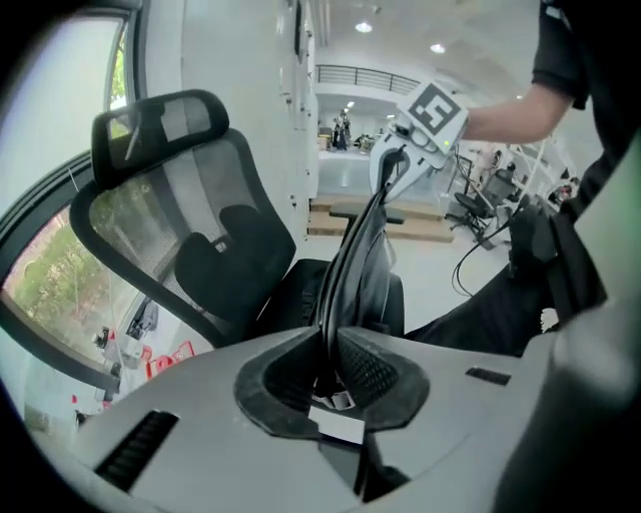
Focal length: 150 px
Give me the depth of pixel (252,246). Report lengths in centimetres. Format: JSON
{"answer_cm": 43.8}
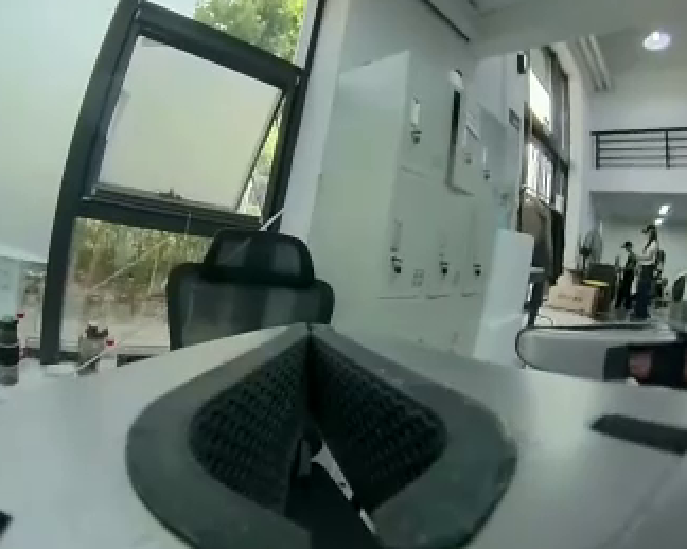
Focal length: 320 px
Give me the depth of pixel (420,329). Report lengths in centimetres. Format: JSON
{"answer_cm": 129.4}
